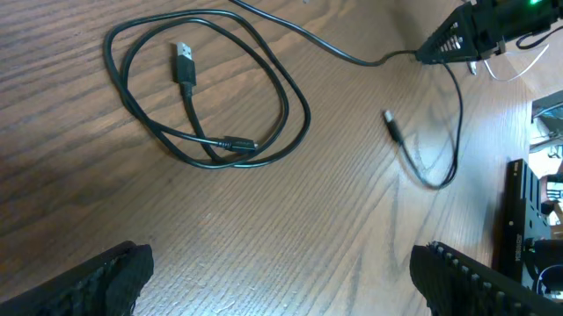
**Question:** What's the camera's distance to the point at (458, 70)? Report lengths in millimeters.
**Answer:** 524

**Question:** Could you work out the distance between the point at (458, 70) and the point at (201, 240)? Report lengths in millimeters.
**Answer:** 548

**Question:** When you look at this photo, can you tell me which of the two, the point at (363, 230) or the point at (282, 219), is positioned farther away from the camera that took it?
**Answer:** point at (363, 230)

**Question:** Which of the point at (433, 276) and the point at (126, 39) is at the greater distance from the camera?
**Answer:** point at (126, 39)

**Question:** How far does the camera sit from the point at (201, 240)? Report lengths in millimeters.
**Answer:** 193

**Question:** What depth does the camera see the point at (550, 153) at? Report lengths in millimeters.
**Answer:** 2205

